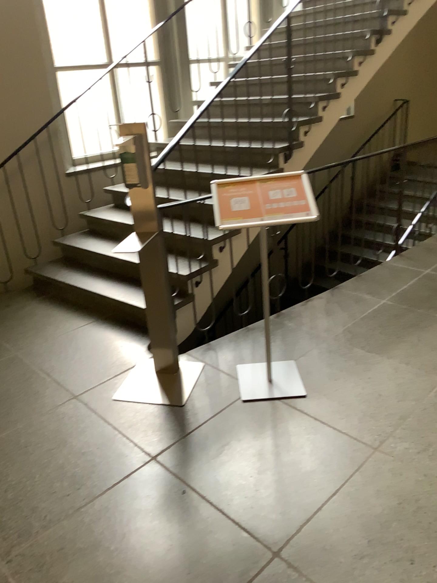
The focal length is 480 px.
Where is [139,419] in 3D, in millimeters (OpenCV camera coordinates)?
(-385, 656, 2363)

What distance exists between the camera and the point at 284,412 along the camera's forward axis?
7.71ft

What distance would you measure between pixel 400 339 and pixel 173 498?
1.69m

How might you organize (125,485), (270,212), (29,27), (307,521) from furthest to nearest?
(29,27) > (270,212) > (125,485) > (307,521)

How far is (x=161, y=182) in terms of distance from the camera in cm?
429

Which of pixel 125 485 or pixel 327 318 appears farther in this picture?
pixel 327 318

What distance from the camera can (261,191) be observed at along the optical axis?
221 cm

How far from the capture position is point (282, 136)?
3.94 metres

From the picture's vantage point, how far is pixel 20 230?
13.8ft

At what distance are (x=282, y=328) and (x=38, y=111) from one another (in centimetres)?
288

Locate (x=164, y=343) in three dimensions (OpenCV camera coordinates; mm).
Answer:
(-290, 317, 2607)

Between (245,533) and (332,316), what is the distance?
1776mm

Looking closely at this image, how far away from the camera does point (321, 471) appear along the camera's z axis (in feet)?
6.47

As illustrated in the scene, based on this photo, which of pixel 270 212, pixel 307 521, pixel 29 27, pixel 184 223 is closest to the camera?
pixel 307 521

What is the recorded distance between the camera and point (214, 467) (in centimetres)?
204

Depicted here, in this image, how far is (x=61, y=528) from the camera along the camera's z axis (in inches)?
70.9

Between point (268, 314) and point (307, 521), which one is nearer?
point (307, 521)

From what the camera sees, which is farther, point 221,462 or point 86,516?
point 221,462

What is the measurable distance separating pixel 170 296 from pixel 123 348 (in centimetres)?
47

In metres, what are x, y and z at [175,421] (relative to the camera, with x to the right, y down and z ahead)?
(-0.20, 0.66, 2.33)

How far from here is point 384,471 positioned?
1945mm

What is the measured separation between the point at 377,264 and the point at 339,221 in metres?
0.63

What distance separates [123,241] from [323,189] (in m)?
1.64
